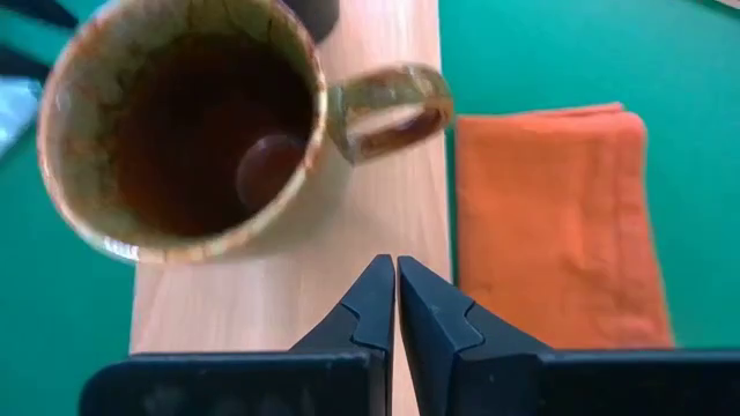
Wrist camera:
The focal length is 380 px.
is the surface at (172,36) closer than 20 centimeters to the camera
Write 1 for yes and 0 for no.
1
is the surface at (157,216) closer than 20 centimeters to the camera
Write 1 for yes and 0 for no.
1
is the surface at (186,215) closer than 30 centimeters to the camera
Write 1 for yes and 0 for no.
1
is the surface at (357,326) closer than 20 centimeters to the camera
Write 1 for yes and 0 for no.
1
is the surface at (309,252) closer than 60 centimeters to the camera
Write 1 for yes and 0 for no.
1
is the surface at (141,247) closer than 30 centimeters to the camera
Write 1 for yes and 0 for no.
1
